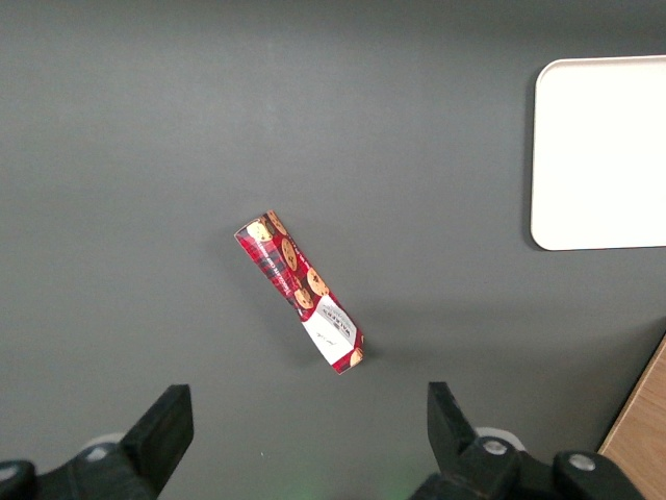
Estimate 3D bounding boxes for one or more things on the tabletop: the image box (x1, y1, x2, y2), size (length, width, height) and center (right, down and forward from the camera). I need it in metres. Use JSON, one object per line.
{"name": "red cookie box", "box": [235, 210, 363, 373], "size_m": [0.235, 0.054, 0.086], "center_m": [-0.038, 0.056, 0.564]}

